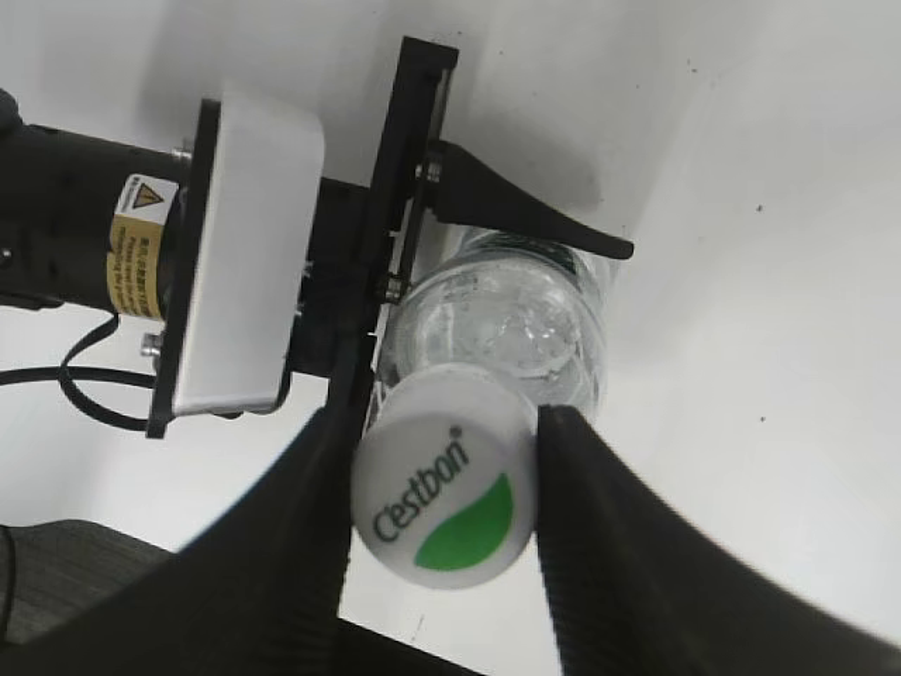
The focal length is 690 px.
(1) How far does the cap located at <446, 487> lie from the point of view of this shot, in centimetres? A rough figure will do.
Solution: 11
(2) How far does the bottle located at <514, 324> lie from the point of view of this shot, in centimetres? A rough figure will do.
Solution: 16
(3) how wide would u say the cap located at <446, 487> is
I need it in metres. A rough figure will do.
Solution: 0.03
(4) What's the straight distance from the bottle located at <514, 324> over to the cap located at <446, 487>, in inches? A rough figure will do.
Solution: 2
